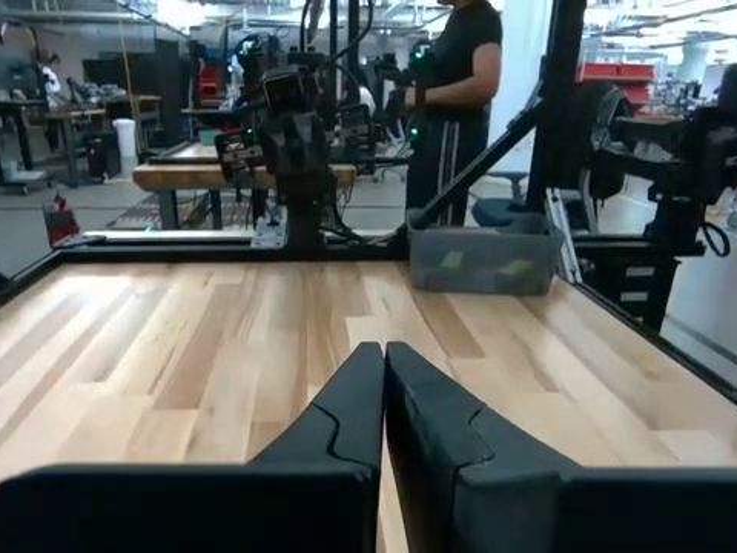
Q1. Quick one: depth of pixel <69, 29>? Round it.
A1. ~419 cm

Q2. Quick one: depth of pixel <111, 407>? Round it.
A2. ~39 cm

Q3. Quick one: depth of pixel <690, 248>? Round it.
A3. ~85 cm

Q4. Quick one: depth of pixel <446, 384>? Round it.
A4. ~8 cm

